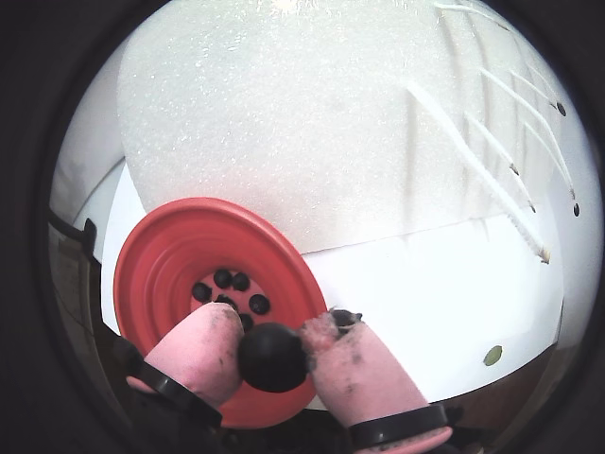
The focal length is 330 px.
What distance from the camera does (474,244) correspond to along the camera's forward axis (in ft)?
0.47

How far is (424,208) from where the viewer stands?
0.15 m

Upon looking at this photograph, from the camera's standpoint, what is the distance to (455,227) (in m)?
0.15

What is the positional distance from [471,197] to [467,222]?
0.01 m

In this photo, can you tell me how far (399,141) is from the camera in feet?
0.49

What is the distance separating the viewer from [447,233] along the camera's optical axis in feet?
0.48

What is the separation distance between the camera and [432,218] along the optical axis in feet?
0.48

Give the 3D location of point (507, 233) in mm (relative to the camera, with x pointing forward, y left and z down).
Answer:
(144, -101, -7)

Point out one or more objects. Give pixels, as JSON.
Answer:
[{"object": "red cup", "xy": [171, 255]}]

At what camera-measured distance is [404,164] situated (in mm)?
149

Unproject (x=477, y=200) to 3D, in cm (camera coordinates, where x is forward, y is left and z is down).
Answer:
(14.6, -8.9, -2.1)

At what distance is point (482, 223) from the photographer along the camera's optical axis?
14.5cm
